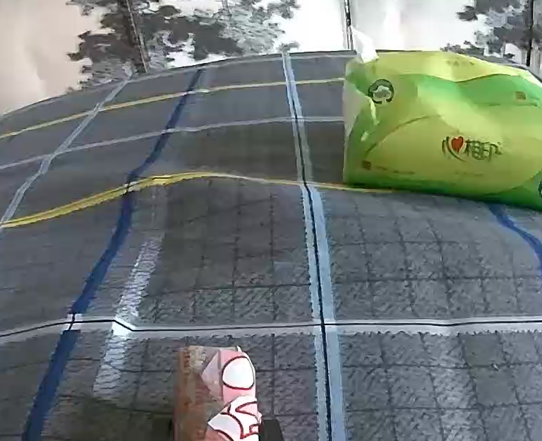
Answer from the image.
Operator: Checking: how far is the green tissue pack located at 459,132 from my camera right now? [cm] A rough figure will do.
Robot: 21 centimetres
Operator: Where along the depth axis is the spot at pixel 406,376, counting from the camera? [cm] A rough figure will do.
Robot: 14 centimetres
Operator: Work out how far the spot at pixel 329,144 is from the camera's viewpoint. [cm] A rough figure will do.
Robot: 30 centimetres
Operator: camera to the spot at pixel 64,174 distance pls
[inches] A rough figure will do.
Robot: 12 inches
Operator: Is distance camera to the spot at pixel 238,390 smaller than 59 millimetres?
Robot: no
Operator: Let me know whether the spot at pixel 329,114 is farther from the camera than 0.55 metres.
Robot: no
